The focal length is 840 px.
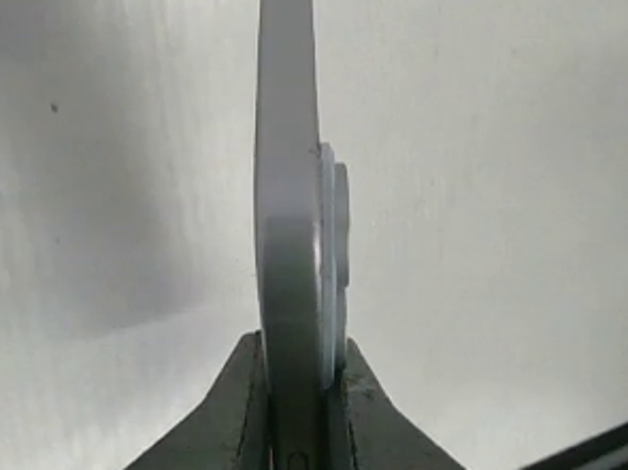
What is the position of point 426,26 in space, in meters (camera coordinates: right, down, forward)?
(0.035, -0.065, 0.264)

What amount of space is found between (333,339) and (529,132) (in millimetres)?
210

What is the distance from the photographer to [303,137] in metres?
0.095

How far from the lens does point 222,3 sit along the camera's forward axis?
22.9cm

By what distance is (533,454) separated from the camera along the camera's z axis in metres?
0.378

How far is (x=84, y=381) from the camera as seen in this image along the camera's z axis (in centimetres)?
25.1

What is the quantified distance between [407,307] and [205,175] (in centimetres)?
9.9

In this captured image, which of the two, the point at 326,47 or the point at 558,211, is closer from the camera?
the point at 326,47

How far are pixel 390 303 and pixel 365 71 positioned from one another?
86mm

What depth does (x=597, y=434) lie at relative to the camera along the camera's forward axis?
397 mm

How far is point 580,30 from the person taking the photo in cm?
29.7

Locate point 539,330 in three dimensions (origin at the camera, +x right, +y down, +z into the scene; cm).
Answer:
(9.4, 4.0, 34.8)

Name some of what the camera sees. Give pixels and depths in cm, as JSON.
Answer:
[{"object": "phone", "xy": [290, 222], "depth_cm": 8.8}]

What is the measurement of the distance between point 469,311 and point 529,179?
5.5 cm

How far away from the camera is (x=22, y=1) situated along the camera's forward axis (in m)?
0.204

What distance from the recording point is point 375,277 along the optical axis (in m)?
0.292

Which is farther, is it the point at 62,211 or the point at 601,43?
the point at 601,43

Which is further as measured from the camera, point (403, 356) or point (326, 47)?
point (403, 356)
